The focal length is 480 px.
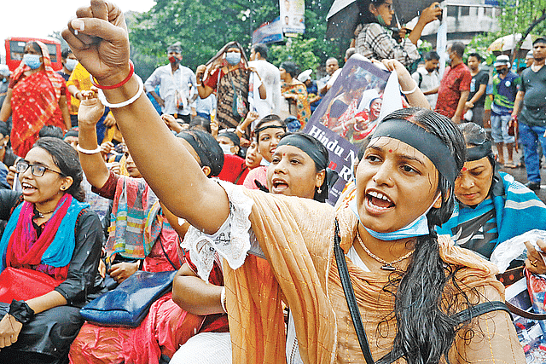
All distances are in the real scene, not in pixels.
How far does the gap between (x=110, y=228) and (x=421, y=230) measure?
8.27ft

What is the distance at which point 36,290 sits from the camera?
2.96 m

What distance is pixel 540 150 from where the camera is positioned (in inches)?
319

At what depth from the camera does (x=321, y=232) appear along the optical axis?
1.64 metres

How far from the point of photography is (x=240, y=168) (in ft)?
14.8

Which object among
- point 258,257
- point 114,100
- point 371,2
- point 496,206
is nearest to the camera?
point 114,100

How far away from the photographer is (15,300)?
2816 mm

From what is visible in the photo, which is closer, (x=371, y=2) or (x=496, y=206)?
(x=496, y=206)

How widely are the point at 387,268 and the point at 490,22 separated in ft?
107

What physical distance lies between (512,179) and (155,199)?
7.62ft

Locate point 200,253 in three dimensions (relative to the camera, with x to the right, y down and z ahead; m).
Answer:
(-0.22, 0.22, 1.46)

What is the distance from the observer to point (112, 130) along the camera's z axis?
737 centimetres

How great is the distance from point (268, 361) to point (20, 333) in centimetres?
183

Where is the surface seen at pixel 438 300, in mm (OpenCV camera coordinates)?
(555, 399, 1628)

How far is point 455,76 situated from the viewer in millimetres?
7633

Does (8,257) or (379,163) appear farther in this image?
(8,257)

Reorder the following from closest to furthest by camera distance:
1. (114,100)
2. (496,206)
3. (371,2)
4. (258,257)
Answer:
(114,100) → (258,257) → (496,206) → (371,2)

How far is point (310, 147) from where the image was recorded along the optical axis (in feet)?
9.91

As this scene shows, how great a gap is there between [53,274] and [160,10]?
2299cm

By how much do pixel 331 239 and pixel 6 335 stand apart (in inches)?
83.1

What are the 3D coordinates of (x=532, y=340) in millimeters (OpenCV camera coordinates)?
(1346, 822, 2508)

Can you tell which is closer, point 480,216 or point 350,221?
point 350,221

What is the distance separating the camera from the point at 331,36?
15.3ft
